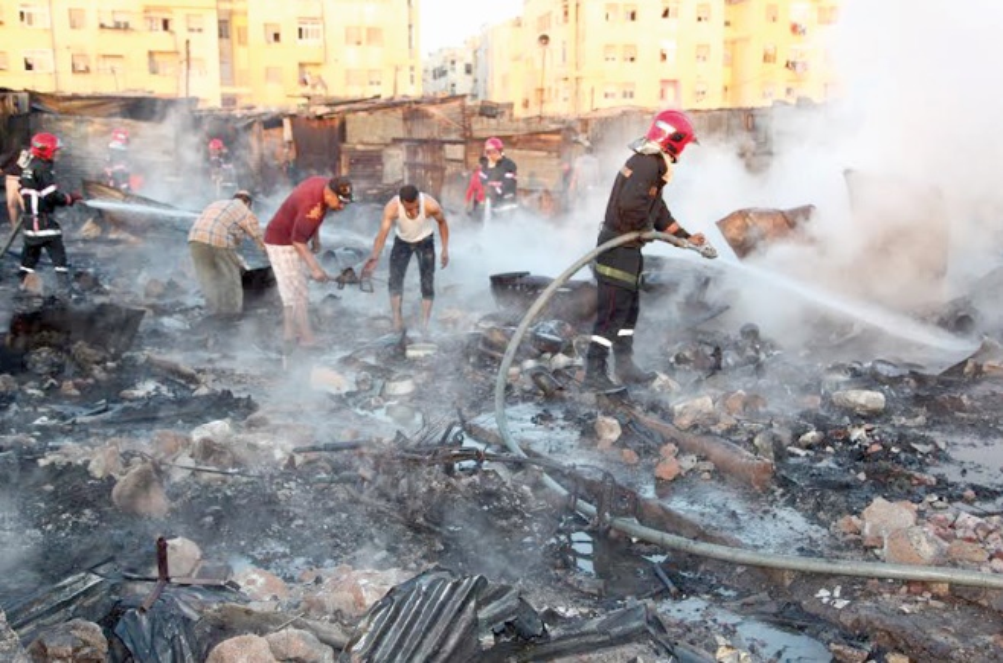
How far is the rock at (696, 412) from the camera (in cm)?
573.0
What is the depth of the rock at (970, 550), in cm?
383.8
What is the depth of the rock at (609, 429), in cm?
555.9
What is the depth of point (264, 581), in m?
3.586
